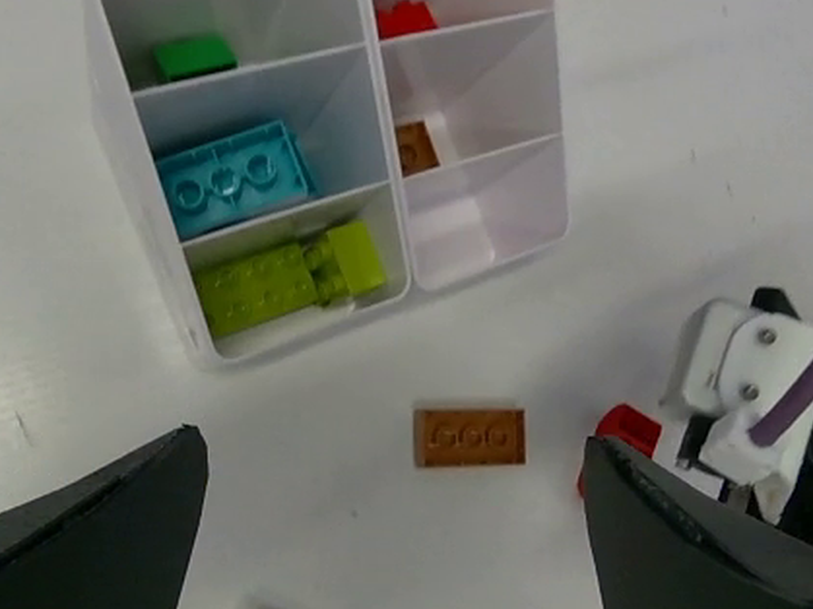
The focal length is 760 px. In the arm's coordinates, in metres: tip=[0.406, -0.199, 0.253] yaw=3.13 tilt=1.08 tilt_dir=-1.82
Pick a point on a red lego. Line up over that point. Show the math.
Red lego: at (410, 16)
Spot straight below the gripper: (210, 457)
Gap right in the picture ≈ 0.071 m
Gap up in the picture ≈ 0.208 m
Picture right, in the arm's axes = (cos(yaw), sin(yaw)) = (cos(3.13), sin(3.13)) = (-1.000, 0.012)
Picture up, in the arm's axes = (-sin(yaw), cos(yaw)) = (-0.012, -1.000)
Move = gap right × picture right + gap up × picture up = 0.071 × (-1.000, 0.012) + 0.208 × (-0.012, -1.000) = (-0.073, -0.207) m
New position = tip + move = (0.406, -0.199) + (-0.073, -0.207) = (0.333, -0.406) m
Length of the move = √((-0.073)² + (-0.207)²) = 0.219 m
Lined up before moving (within 0.02 m)? 0.219 ≥ 0.02, so no
